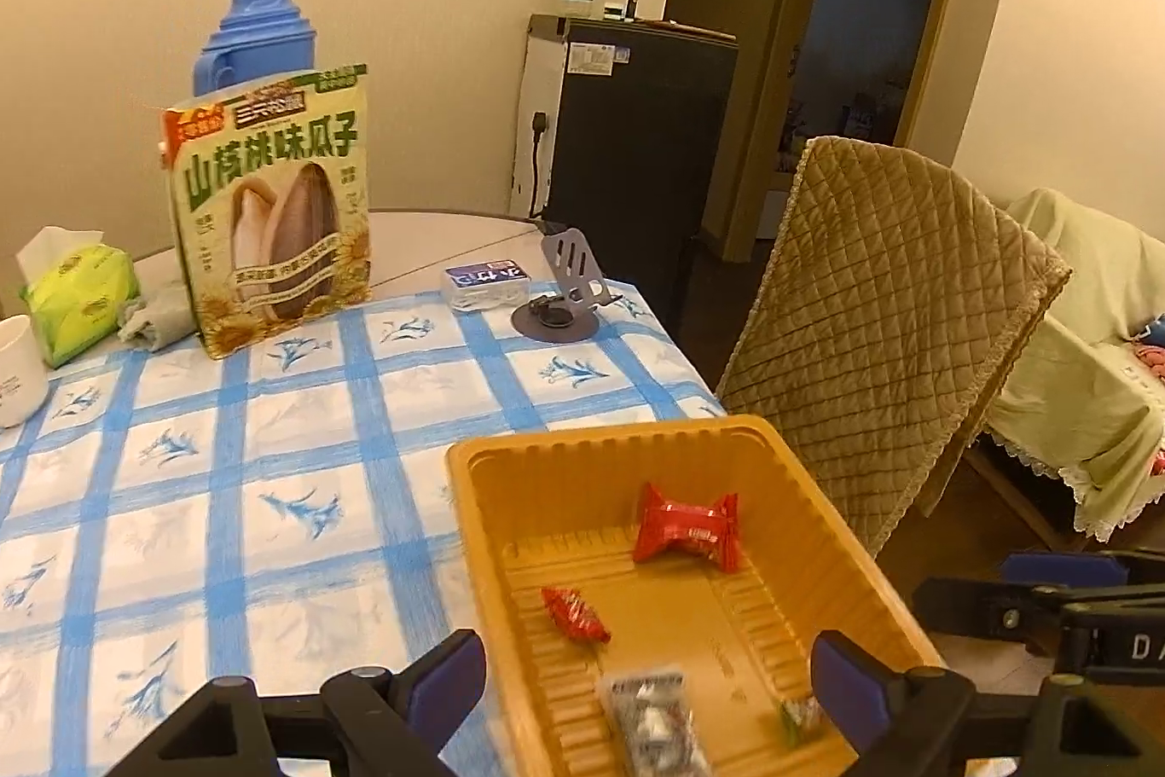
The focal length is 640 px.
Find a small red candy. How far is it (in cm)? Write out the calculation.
Pixel: (692, 528)
Edges: (640, 521), (737, 534)
Size in the image = sqrt((737 - 640)^2 + (534 - 521)^2) = 98 px
Physical size ≈ 6.3 cm
Depth = focal length * physical size / size in the image = 640 * 6.3 / 98 = 41.1 cm
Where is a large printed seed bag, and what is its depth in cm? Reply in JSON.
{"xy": [265, 163], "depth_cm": 42.5}
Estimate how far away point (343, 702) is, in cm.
8.4
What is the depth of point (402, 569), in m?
0.369
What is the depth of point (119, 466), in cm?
37.6
